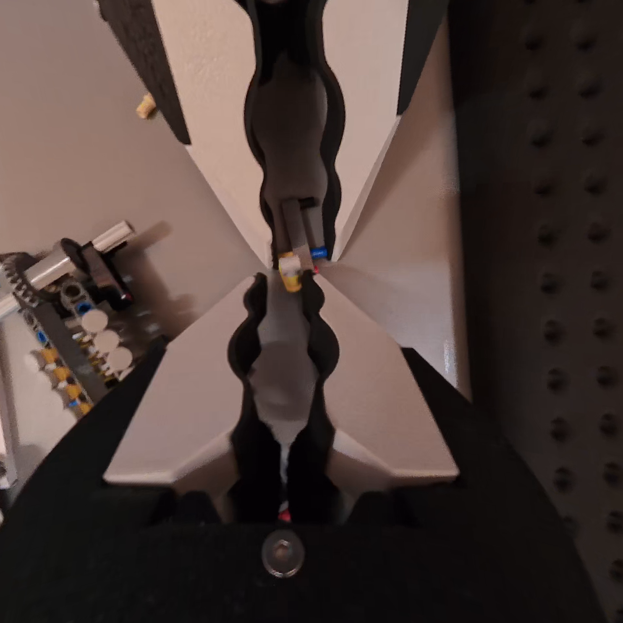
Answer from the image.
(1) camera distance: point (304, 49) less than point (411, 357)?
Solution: No
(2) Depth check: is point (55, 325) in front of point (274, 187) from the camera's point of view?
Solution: Yes
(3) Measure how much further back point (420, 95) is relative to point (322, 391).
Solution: 9.2 cm
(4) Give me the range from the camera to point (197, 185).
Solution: 15.8 cm
